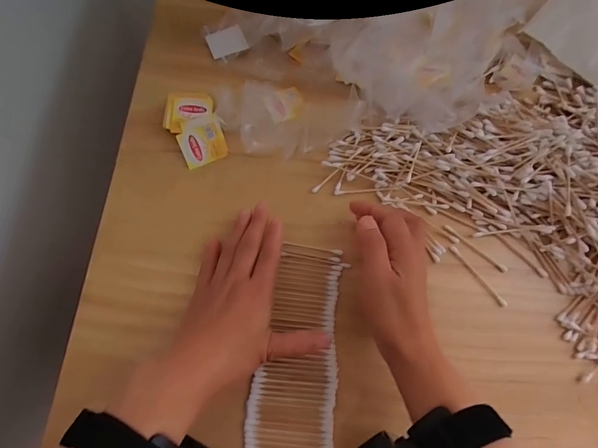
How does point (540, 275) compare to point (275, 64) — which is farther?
point (275, 64)

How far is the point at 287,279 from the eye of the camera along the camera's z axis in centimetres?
33.2

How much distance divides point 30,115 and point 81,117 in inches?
4.46

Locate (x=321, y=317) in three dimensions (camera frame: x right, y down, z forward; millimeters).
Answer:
(20, 84, 327)

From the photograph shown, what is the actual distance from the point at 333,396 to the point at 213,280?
0.139 m

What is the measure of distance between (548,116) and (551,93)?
0.043 metres

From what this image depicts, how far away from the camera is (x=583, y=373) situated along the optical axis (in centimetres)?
33.6

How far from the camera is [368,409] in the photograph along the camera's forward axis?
311 mm

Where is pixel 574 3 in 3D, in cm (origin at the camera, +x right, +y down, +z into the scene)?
(32.4, -26.0, 44.1)

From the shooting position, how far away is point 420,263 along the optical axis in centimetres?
28.2

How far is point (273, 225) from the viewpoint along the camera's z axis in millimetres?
332

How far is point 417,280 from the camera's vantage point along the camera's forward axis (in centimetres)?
27.2

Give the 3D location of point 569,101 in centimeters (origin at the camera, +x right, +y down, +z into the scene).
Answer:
(31.6, -14.3, 43.8)

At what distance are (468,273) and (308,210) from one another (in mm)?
166

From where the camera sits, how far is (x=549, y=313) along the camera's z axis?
0.356 m

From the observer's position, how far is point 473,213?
0.377 m

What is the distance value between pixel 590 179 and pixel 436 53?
20.1 centimetres

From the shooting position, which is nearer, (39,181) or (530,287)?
(530,287)

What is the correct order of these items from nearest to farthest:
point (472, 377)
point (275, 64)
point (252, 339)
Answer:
point (252, 339), point (472, 377), point (275, 64)

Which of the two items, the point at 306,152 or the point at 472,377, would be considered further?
the point at 306,152

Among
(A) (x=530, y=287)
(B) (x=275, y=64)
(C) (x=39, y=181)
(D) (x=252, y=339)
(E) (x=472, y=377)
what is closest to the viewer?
(D) (x=252, y=339)

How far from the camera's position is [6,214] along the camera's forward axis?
1.422 ft

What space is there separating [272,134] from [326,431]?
11.18 inches
